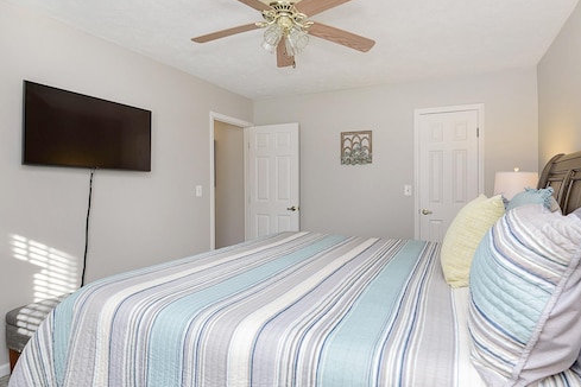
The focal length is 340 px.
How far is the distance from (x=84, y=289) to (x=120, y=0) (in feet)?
5.98

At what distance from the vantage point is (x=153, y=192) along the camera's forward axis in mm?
3268

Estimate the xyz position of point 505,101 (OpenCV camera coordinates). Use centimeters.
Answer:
(225, -97, 355)

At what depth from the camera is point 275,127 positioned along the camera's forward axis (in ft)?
14.6

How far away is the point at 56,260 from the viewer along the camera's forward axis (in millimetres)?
2474

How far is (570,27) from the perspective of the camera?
7.76ft

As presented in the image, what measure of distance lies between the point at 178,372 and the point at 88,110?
2233 millimetres

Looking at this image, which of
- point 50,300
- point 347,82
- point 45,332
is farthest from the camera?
point 347,82

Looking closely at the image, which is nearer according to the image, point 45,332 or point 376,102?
point 45,332

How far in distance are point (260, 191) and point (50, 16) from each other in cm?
292

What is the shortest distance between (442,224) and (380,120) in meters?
1.39

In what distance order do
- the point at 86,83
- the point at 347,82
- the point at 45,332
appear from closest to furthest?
1. the point at 45,332
2. the point at 86,83
3. the point at 347,82

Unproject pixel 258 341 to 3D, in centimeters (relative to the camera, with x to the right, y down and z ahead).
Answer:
(-9, 43, 102)

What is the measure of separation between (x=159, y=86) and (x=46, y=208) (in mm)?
1521

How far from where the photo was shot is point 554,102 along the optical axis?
9.27ft

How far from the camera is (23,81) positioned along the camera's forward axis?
7.25ft

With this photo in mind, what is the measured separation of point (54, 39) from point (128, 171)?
3.72 feet

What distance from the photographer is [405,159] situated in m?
3.97

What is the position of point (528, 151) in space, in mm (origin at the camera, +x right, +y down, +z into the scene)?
(2432, -439, 3512)

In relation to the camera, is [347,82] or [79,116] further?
[347,82]

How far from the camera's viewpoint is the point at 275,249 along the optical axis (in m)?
2.23

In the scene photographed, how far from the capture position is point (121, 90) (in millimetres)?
2900

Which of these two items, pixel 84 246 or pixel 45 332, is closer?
pixel 45 332
